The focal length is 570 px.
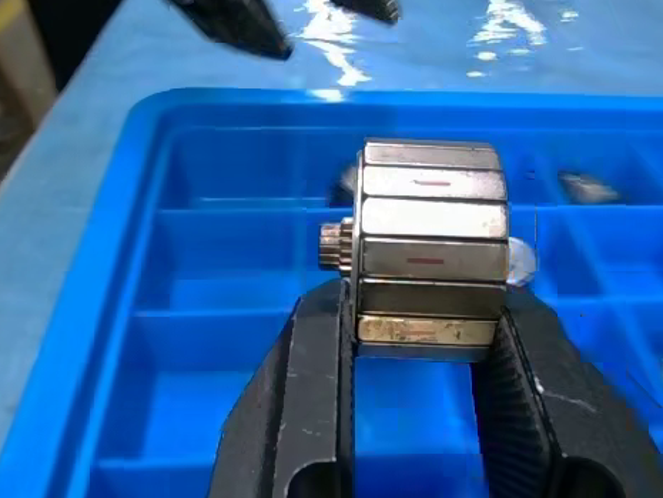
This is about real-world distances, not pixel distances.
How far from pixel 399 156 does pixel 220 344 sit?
10.4 cm

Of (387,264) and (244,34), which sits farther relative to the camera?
(244,34)

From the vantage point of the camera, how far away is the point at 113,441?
14.4 centimetres

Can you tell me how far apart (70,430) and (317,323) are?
8.1 cm

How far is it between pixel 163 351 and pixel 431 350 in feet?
0.374

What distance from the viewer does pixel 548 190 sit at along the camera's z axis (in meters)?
0.240

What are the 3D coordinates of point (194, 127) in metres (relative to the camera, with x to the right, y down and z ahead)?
(-0.055, -0.049, 0.227)

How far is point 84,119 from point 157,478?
0.226m

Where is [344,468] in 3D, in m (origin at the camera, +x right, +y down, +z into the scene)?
(0.001, 0.024, 0.062)

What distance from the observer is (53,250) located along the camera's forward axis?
0.743 ft

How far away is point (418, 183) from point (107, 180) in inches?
5.33

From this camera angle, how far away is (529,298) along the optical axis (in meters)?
0.086

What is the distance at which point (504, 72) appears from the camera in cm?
37.3

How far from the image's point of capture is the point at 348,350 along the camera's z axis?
0.251ft

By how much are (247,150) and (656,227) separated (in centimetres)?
16.6

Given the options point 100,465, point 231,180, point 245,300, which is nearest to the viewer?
point 100,465

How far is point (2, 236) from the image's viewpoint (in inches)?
9.10

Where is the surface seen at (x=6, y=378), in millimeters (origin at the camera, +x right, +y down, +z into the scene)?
(-105, 42, 183)

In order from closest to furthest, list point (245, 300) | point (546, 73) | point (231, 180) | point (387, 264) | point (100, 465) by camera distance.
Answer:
point (387, 264) < point (100, 465) < point (245, 300) < point (231, 180) < point (546, 73)

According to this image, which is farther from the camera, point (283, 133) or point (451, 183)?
point (283, 133)

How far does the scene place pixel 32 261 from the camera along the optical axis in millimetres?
221

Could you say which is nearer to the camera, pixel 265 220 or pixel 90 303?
pixel 90 303

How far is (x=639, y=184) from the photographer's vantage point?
0.810 feet
